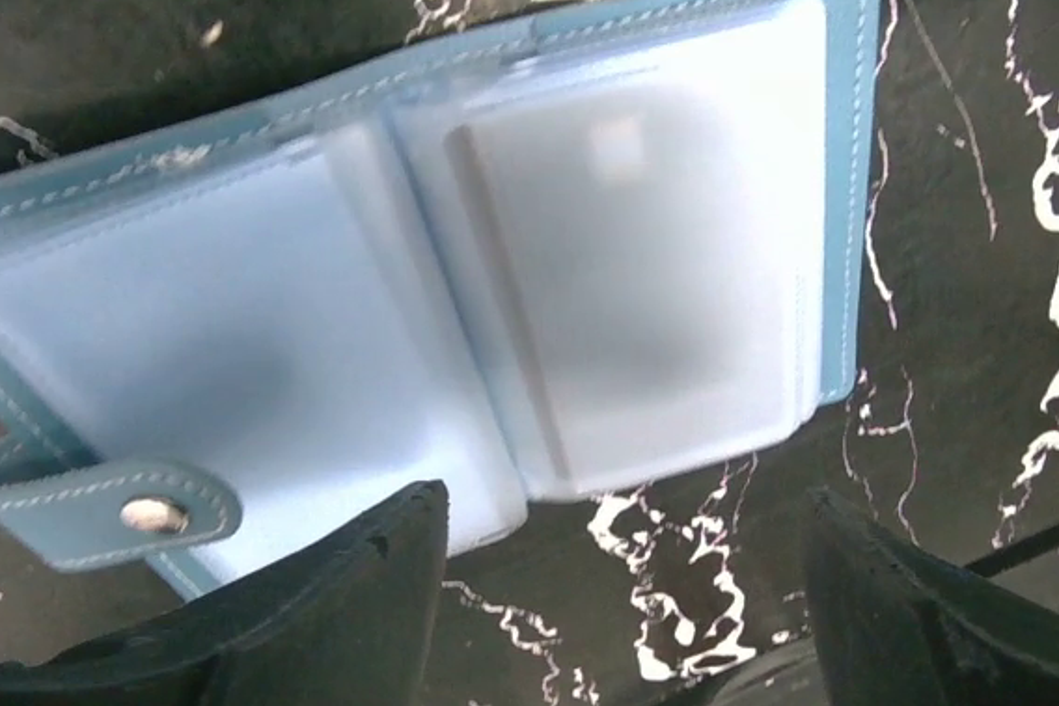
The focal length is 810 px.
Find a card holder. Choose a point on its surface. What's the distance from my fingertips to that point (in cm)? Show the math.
Where the fingertips would meet: pixel (617, 504), depth ≈ 14.9 cm
Card holder: pixel (478, 269), depth ≈ 13.8 cm
Forward = object depth - fingertip depth = 13.8 - 14.9 = -1.1 cm
Right of the fingertips ≈ -2.4 cm
Down from the fingertips ≈ -4.2 cm
Straight-line distance = √(forward² + right² + down²) = √((-1.1)² + (-2.4)² + (-4.2)²) = 5.0 cm
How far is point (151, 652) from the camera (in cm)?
7.4
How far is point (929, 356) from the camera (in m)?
0.21
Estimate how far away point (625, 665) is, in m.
0.27
